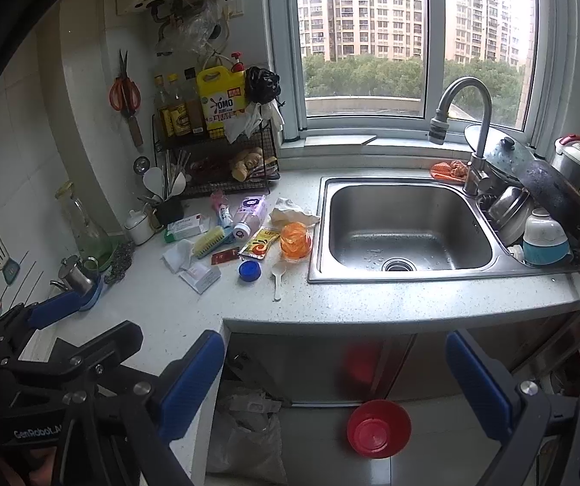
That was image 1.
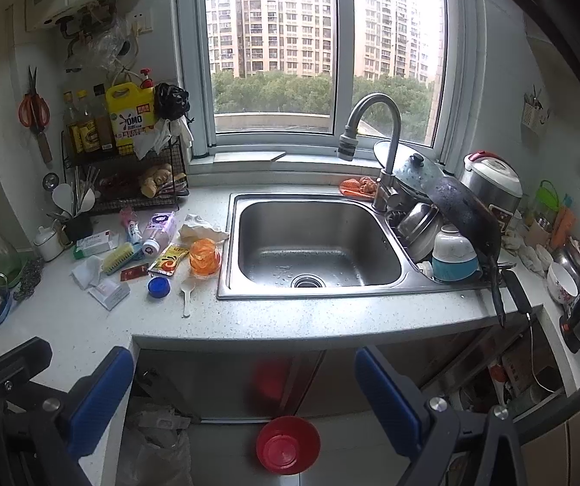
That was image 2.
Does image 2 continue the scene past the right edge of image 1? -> yes
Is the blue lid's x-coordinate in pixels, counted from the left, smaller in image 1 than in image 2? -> no
